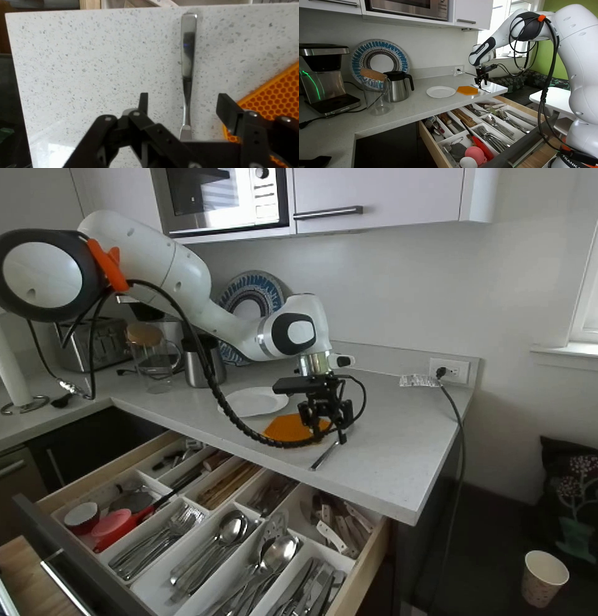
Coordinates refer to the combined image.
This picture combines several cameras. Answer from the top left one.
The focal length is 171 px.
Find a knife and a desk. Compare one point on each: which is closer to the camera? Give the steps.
Knife: pixel (189, 51), depth: about 17.7 cm
Desk: pixel (93, 70), depth: about 21.1 cm
Compare the depths: 17.7 < 21.1
Closer: knife
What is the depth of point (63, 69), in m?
0.22
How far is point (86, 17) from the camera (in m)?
0.20
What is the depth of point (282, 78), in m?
0.16
